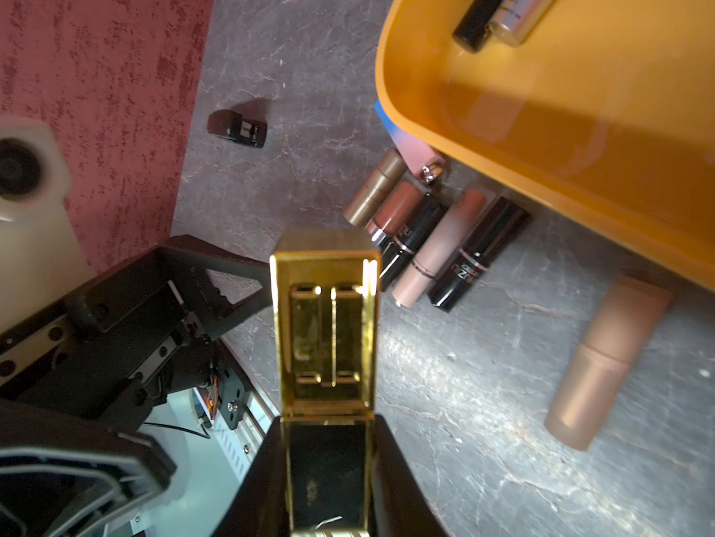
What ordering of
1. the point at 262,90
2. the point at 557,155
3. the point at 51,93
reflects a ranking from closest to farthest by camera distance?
the point at 557,155, the point at 262,90, the point at 51,93

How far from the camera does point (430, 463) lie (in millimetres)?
231

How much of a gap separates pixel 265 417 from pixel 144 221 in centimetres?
46.1

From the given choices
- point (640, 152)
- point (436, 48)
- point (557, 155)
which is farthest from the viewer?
point (436, 48)

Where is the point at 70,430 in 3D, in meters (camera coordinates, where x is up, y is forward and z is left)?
(-0.042, 0.077, 0.081)

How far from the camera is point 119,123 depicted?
1.562ft

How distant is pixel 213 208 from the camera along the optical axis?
446 millimetres

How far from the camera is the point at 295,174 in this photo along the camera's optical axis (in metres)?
0.33

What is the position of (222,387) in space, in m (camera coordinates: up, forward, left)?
(-0.150, 0.395, 0.186)

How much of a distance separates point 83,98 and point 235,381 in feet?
1.58

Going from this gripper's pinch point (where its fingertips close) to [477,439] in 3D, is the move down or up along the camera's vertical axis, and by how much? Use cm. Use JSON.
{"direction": "down", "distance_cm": 5.7}

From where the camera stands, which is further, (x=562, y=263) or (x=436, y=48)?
(x=436, y=48)

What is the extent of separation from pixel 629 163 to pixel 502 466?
17.6cm

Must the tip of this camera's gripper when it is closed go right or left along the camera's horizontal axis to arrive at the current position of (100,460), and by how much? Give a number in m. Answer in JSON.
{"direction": "left", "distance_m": 0.059}

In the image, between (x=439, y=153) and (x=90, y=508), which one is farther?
(x=439, y=153)

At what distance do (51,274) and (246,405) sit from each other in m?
0.29

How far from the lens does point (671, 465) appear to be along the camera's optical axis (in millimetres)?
161

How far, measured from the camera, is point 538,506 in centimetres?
19.2

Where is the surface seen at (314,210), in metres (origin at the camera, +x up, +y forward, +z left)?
(0.057, 0.308, 0.046)

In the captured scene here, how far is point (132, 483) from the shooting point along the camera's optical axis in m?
0.08

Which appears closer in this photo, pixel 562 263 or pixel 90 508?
pixel 90 508

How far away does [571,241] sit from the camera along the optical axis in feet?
0.60

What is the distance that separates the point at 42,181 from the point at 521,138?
0.806ft

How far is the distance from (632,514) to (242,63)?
1.758 feet

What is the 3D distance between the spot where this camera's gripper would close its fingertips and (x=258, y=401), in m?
0.31

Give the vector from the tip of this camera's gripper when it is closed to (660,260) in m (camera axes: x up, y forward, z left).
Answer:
(0.052, 0.018, -0.111)

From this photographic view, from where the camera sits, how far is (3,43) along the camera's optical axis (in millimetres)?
350
